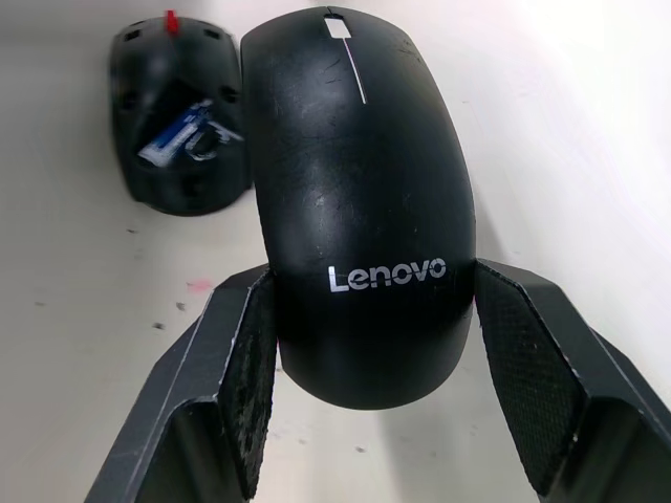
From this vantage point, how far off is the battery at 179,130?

18 centimeters

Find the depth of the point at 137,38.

19 centimeters

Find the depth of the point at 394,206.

9 centimeters

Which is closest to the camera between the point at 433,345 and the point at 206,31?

the point at 433,345

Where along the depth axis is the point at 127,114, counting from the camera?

17 centimeters

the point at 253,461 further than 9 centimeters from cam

no

